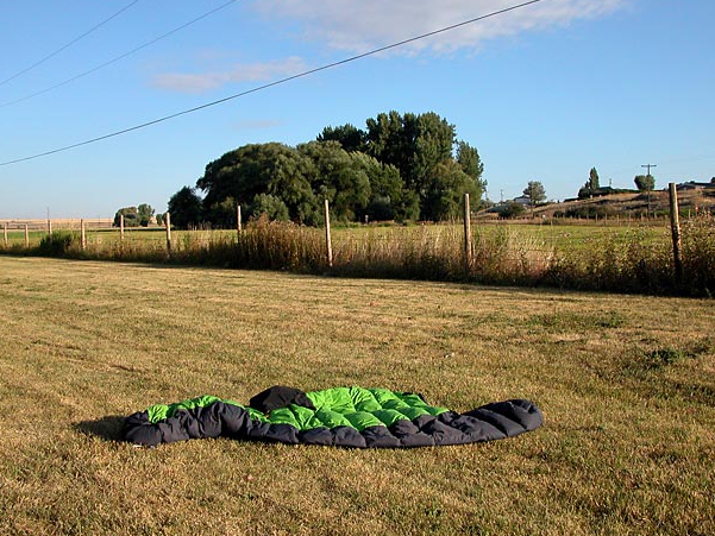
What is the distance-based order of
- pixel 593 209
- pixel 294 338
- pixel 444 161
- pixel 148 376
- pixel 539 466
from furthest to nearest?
pixel 444 161
pixel 593 209
pixel 294 338
pixel 148 376
pixel 539 466

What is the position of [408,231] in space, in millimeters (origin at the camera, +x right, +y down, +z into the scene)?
(1218, -878, 15789)

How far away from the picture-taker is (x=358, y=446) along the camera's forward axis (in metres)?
4.03

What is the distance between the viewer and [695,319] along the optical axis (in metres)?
8.04

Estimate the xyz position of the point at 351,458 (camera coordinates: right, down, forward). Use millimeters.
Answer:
(-35, 1114, 3872)

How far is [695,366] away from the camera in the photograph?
5.71 meters

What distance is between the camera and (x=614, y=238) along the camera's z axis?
11.7 metres

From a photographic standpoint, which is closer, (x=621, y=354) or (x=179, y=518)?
(x=179, y=518)

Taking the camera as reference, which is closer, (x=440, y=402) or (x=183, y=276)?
(x=440, y=402)

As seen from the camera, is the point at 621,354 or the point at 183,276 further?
the point at 183,276

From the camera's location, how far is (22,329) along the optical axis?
8.83 m

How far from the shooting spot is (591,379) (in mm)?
5492

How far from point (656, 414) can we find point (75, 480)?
3725mm

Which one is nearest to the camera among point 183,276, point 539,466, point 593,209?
point 539,466

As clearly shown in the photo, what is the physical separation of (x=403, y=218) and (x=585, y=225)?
4423 cm

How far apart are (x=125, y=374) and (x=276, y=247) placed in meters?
12.5

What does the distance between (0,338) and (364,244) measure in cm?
916

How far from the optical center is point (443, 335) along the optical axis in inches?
300

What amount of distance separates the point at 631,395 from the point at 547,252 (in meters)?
7.60

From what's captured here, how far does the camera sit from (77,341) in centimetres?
780

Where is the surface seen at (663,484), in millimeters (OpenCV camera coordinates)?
(1565, 1108, 3376)

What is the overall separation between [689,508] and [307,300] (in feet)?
27.9

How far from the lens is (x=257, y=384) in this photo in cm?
563
